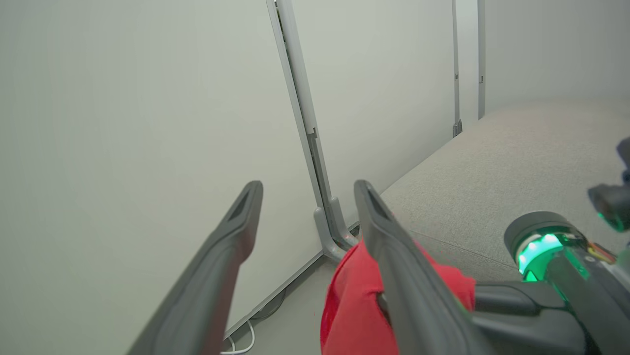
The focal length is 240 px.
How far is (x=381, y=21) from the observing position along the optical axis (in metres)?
0.885

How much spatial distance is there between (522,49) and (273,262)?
1367mm

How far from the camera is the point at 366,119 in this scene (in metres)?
0.919

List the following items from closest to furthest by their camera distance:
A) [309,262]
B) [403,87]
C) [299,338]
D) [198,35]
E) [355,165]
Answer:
[198,35]
[299,338]
[309,262]
[355,165]
[403,87]

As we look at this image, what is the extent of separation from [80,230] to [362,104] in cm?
84.1

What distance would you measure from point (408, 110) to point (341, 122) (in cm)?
44.2

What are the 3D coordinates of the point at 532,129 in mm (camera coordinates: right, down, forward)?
(627, -118, 679)

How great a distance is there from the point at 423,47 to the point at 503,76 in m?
0.439

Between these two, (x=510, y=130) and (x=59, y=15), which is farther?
(x=510, y=130)

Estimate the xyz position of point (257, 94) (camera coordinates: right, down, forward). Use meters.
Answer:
(-0.151, -0.195, 0.620)

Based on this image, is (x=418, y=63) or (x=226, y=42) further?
(x=418, y=63)

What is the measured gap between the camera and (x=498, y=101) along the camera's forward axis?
1.217 meters

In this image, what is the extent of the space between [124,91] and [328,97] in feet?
1.746

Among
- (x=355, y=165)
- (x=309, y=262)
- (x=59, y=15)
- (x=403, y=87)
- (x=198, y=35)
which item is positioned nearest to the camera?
(x=59, y=15)

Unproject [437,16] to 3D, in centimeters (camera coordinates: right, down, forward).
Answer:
(58.6, -74.2, 114.1)

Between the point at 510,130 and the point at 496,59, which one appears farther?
the point at 496,59

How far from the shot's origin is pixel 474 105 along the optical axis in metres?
1.356

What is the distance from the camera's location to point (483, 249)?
1.253ft

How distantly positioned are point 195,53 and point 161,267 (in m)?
0.478

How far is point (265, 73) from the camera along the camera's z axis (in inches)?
24.72

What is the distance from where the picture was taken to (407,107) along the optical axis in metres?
1.091

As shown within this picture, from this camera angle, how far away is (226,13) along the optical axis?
0.542 m

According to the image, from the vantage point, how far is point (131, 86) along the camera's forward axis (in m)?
0.450
